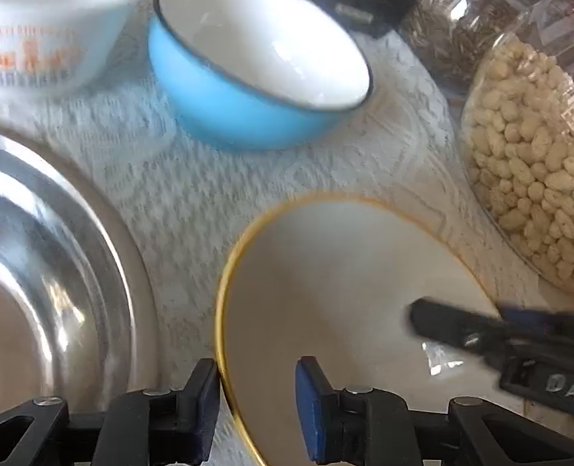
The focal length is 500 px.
| distant one of the surface at 412,150, the white printed bowl near 28,28 | The surface at 412,150. |
| distant one of the blue bowl near 248,108, the smaller jar near 461,8 | The smaller jar. |
| distant one of the surface at 202,238, the surface at 376,214 | The surface at 202,238. |
| distant one of the surface at 12,201, the surface at 445,256 | The surface at 445,256. |
| distant one of the surface at 467,185, the surface at 111,174 | The surface at 467,185. |
| spatial distance the surface at 202,238 to the surface at 445,256 | 12 centimetres. |
| straight-line distance the smaller jar near 461,8 to the white printed bowl near 28,28 | 43 centimetres. |
